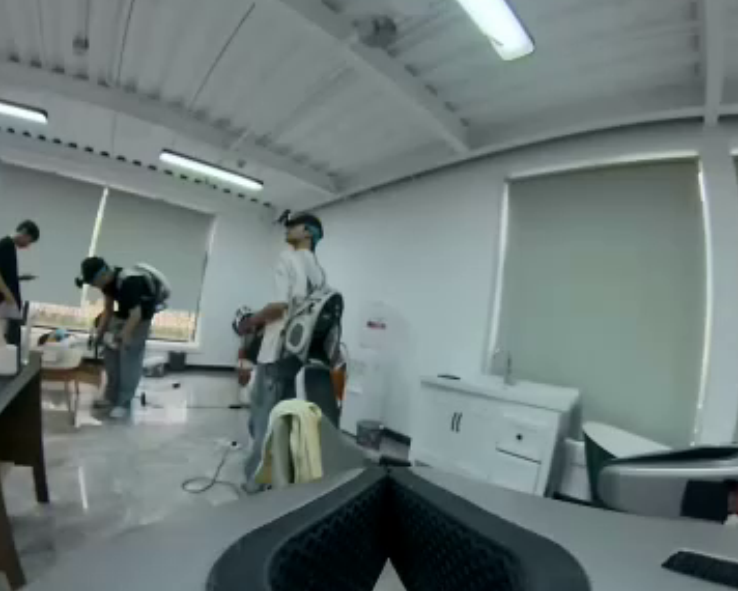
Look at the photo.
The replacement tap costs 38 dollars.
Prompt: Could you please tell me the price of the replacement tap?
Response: 38 dollars

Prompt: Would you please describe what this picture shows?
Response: It shows a bright white room with a shiny floor and covered windows, where people, some wearing backpacks and headgear, stand near tables and a white cabinet with a tap, with dark textured gripper jaws in the foreground.

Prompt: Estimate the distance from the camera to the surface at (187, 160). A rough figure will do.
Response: Estimated at 2.8 m.

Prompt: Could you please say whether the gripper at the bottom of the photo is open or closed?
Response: It looks closed.

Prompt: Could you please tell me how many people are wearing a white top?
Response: One person is wearing a white top.

